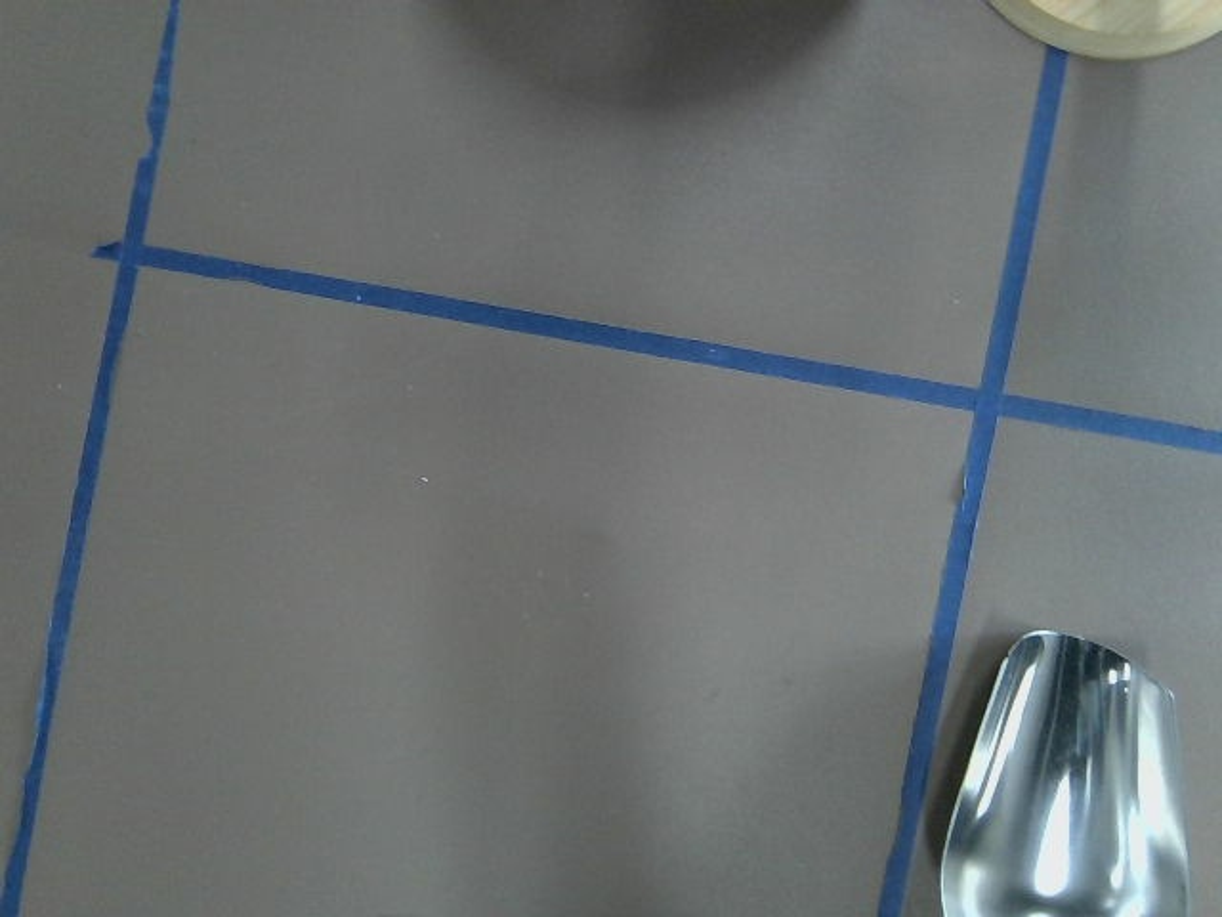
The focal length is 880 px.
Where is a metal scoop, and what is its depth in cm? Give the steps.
Pixel: (1066, 822)
Opposite edges: (967, 773), (1179, 773)
Apparent size = 1179 - 967 = 212 px
True size ≈ 8.8 cm
Depth = focal length · true size / apparent size = 880 · 8.8 / 212 = 36.5 cm
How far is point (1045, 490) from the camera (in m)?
0.386
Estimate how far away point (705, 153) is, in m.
0.398
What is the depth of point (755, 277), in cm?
39.5
